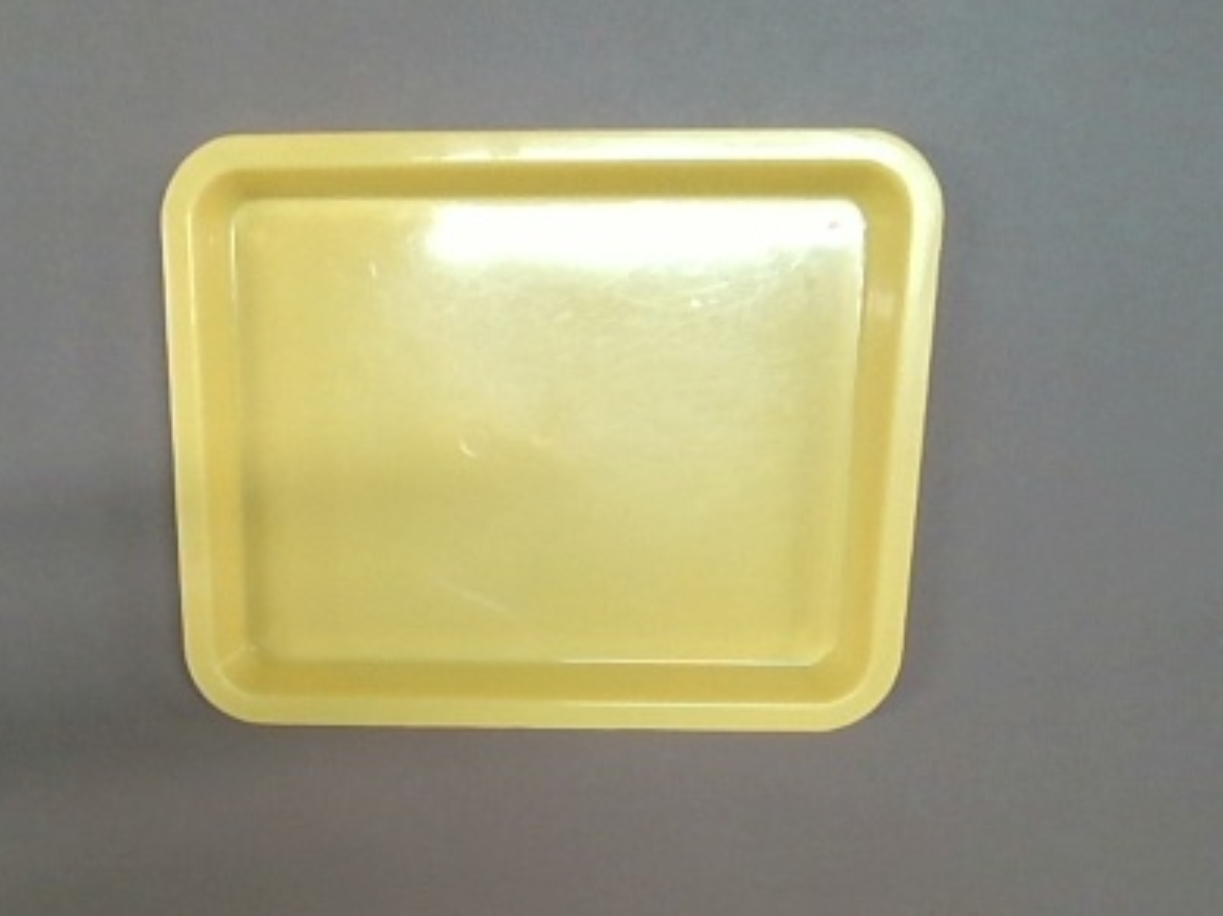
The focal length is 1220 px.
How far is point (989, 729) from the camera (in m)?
0.581
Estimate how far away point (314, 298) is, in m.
0.554
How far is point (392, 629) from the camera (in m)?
0.591
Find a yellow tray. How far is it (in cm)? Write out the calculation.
Pixel: (539, 708)
Edge pixels: (173, 429), (924, 429)
Apparent span = 924 − 173 = 751 px
True span ≈ 33.3 cm
Depth = focal length × true span / apparent span = 1220 × 33.3 / 751 = 54.1 cm
